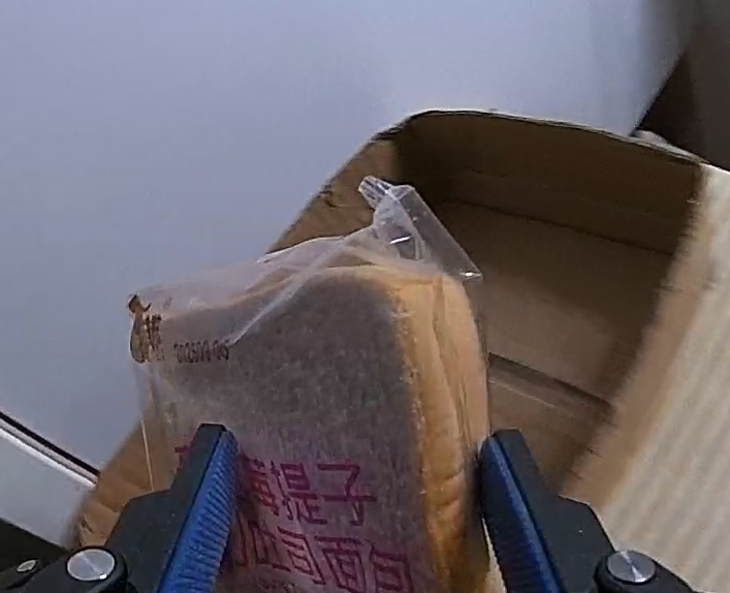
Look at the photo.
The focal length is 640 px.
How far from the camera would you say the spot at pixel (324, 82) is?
0.281 m.
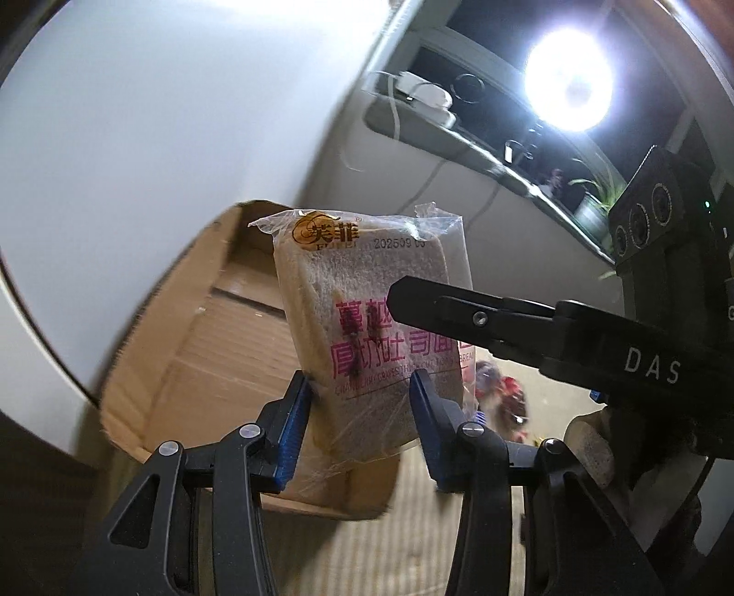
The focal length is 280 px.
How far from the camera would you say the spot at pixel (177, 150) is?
0.120 m.
